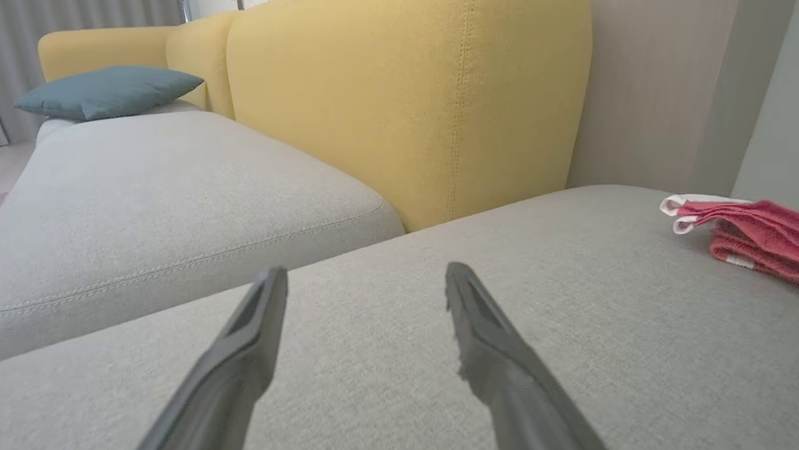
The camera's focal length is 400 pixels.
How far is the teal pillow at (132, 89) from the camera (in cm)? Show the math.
Real span ≈ 66.1 cm
Edge pixels: (15, 104), (203, 80)
Span in the image = sqrt((203 - 15)^2 + (104 - 80)^2) = 190 px
Distance from the camera = focal length * real span / span in the image = 400 * 66.1 / 190 = 139.2 cm
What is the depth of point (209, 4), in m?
2.371
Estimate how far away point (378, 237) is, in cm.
59.6
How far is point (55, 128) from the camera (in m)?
1.270
